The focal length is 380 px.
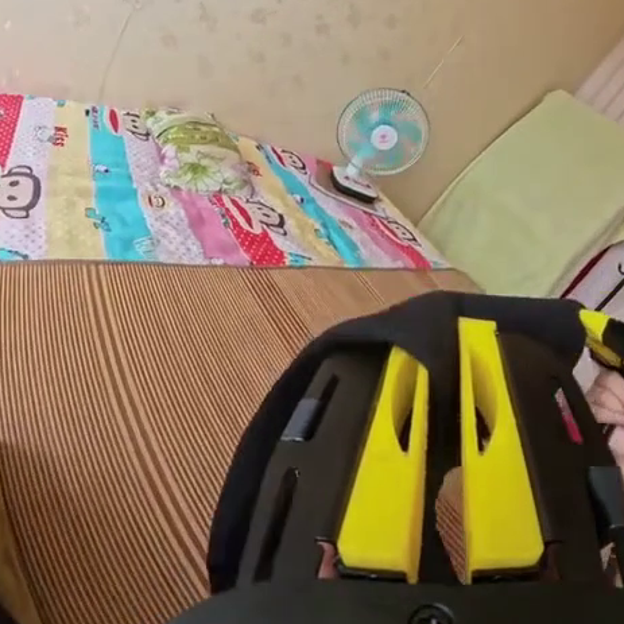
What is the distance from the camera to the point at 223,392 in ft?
1.99

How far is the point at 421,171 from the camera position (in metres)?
2.04

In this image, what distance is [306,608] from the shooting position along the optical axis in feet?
0.16

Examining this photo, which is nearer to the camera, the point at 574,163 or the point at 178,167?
the point at 178,167

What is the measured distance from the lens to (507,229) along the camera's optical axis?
2.03 meters

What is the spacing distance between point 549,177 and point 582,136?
0.35m

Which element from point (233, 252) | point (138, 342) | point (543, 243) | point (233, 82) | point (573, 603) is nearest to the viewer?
point (573, 603)

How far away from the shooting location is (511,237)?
2011mm

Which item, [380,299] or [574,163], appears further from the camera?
[574,163]

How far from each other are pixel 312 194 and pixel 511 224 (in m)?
1.33

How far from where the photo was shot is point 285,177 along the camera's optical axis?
4.542 ft

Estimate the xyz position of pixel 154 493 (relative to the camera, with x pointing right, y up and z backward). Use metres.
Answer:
(-0.211, -0.215, -0.443)

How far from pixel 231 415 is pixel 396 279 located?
0.75m

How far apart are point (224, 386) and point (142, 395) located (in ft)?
0.43

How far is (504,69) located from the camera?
5.582 feet

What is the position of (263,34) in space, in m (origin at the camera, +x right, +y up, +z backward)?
(-0.249, 0.972, -1.204)

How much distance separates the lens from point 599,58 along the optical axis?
1849 millimetres

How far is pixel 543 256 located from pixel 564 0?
62.47 inches

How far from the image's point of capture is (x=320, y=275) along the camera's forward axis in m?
0.99

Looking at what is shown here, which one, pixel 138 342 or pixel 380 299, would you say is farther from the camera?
pixel 380 299

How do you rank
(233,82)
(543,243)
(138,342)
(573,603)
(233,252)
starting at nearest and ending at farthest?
(573,603) → (138,342) → (233,252) → (233,82) → (543,243)

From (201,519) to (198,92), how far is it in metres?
1.34

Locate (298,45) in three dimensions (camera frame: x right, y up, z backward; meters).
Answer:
(-0.124, 0.991, -1.282)
